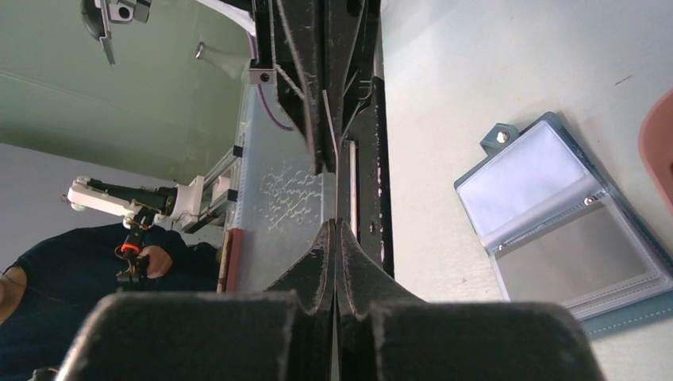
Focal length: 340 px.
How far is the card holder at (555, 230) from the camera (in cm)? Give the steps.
Actual span ≈ 15.8 cm
Edges: (484, 138), (611, 311)
Span in pixels = √((611 − 484)² + (311 − 138)²) = 215 px
Depth = focal length × actual span ÷ span in pixels = 340 × 15.8 ÷ 215 = 25.0 cm
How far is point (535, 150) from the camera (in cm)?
26.8
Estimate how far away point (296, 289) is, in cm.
7.9
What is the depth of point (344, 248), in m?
0.11
